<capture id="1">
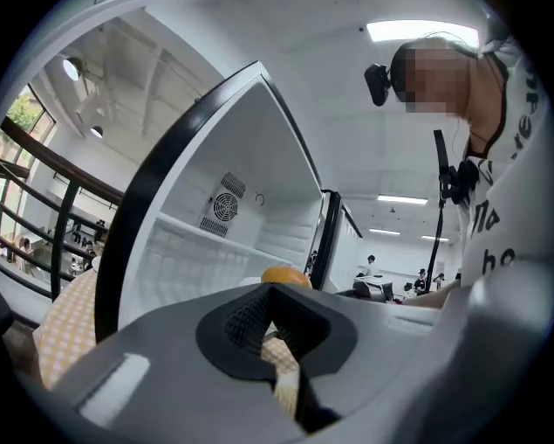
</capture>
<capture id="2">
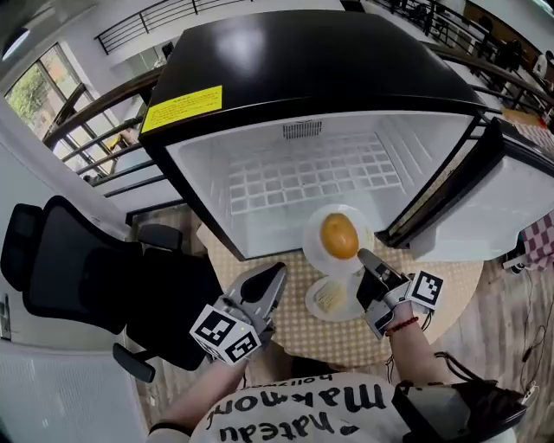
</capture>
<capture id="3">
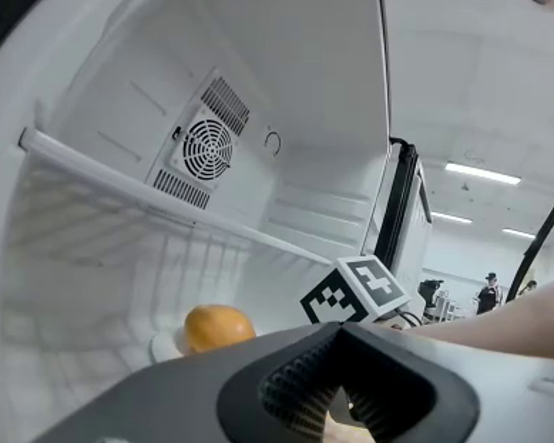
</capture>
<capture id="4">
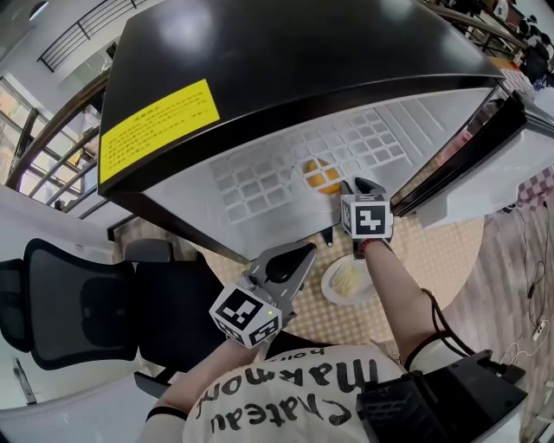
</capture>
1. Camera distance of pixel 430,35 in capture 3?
Roughly 157.9cm.
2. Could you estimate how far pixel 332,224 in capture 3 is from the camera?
It's 36.2cm away.
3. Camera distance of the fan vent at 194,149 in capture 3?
27.6cm from the camera.
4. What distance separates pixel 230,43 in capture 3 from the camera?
The depth is 24.1cm.
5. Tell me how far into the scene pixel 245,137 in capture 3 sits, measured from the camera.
Looks like 34.5cm.
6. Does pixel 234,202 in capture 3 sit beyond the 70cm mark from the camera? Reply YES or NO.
NO
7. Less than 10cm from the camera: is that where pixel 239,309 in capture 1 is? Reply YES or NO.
YES
